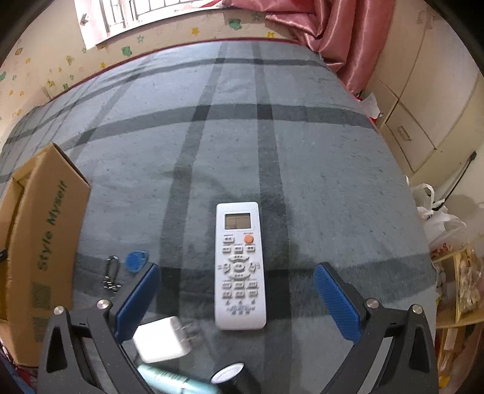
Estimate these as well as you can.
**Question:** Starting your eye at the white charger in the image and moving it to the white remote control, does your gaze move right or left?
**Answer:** right

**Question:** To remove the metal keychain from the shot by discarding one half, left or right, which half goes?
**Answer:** left

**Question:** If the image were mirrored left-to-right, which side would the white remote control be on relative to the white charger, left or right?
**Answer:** left

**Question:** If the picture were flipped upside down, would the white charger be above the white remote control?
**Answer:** yes

